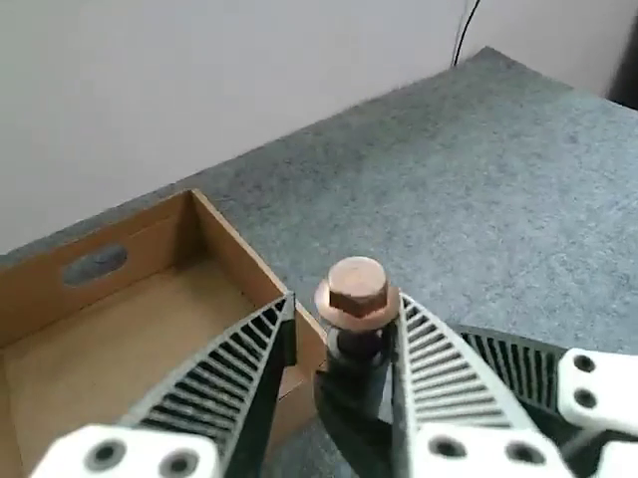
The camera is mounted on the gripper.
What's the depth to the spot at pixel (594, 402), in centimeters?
About 12.4cm from the camera.

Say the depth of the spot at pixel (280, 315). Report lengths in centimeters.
It's about 12.3cm away.

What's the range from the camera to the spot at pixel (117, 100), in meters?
Its depth is about 0.482m.

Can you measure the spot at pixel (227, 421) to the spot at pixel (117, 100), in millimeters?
I'd say 478mm.

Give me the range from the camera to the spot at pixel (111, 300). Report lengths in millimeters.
I'd say 417mm.

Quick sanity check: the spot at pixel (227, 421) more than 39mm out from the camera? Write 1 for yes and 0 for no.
1

